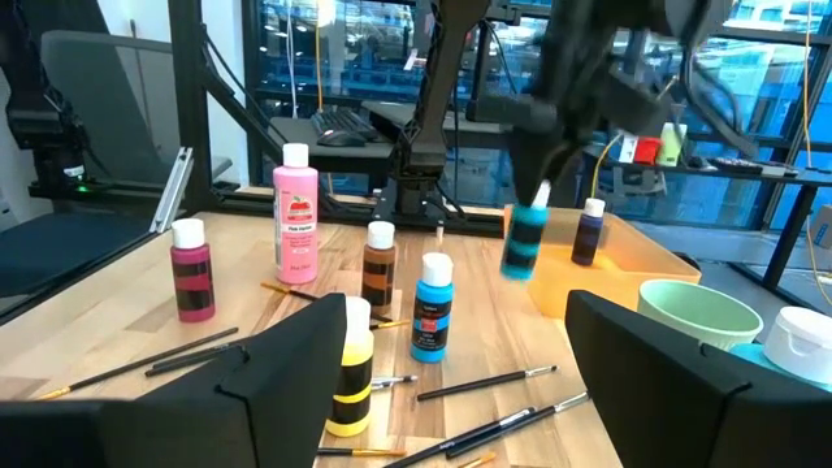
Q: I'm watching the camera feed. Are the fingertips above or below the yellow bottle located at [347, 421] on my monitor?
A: above
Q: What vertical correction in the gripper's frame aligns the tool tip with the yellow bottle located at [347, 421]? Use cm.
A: down 17.4 cm
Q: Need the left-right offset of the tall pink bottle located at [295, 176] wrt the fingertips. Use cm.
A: left 15.2 cm
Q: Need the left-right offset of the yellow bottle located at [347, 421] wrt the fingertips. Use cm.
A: left 6.5 cm
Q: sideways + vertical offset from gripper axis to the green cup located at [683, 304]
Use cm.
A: right 20.7 cm, then down 12.4 cm
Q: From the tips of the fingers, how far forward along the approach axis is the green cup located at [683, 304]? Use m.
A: 0.213 m
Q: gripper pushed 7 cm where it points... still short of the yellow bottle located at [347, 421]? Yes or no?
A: yes
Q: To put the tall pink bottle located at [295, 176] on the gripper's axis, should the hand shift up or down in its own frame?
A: down
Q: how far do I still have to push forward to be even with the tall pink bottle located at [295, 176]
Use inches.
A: 14.2 in
